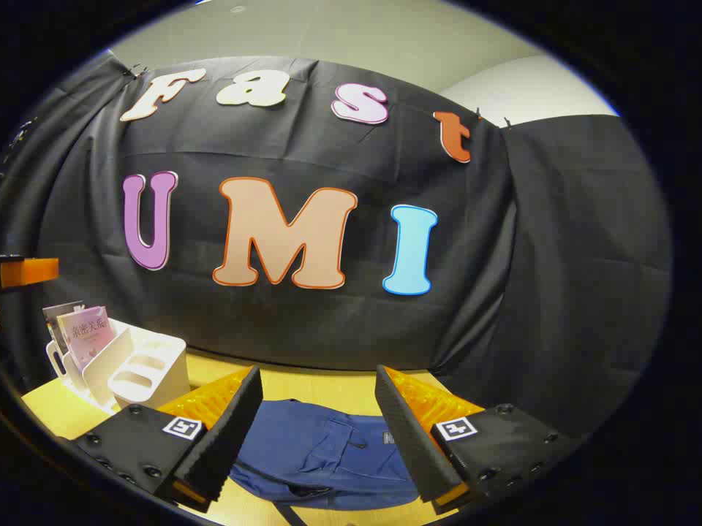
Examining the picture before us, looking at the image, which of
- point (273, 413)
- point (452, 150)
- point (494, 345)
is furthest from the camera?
point (494, 345)

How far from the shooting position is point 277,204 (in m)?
0.56

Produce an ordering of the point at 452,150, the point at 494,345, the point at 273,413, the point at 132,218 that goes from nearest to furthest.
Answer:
the point at 273,413
the point at 132,218
the point at 452,150
the point at 494,345

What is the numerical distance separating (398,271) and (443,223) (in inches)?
9.31

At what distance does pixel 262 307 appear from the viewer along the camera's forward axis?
0.60 m

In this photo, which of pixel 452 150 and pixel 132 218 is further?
pixel 452 150

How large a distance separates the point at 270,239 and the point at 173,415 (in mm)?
548

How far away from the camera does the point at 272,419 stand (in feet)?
1.11

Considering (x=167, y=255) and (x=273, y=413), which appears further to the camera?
(x=167, y=255)

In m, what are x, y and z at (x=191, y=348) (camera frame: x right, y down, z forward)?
(-0.497, 0.309, 0.579)

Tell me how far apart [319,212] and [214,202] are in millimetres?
281

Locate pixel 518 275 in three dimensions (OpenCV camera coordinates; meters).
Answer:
(0.680, 0.051, 0.778)

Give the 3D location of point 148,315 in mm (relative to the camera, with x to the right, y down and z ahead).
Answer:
(-599, 177, 495)

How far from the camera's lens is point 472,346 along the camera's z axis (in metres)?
0.81

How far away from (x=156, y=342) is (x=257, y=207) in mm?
444

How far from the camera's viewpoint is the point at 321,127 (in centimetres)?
57.2

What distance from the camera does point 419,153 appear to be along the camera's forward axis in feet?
2.18

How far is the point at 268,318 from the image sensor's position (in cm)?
61.3

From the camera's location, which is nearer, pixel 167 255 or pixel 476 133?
pixel 167 255

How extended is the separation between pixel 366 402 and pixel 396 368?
22.4 centimetres

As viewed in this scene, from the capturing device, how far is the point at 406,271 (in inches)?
27.63

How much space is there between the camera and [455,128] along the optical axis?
2.299 feet

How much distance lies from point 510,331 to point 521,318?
0.257 feet
